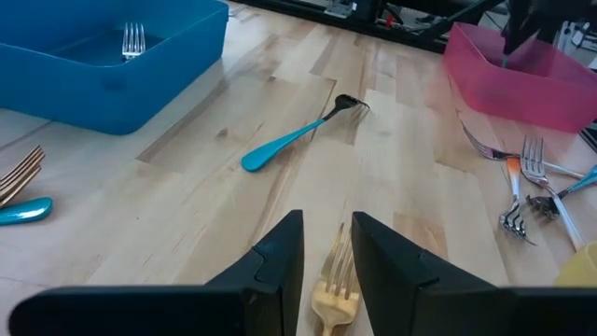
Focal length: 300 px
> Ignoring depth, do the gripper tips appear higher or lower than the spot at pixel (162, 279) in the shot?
Higher
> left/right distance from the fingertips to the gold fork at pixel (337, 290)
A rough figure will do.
1 centimeter right
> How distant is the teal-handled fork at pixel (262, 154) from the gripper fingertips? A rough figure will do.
17 centimeters
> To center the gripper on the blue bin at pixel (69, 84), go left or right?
Left
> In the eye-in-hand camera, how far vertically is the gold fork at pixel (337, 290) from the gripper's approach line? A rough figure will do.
8 centimeters down
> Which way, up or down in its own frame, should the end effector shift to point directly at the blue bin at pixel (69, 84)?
Up
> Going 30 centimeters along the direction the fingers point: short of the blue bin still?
No
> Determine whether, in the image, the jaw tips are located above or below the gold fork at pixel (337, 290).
Above
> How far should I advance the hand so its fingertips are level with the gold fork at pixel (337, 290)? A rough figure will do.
5 centimeters
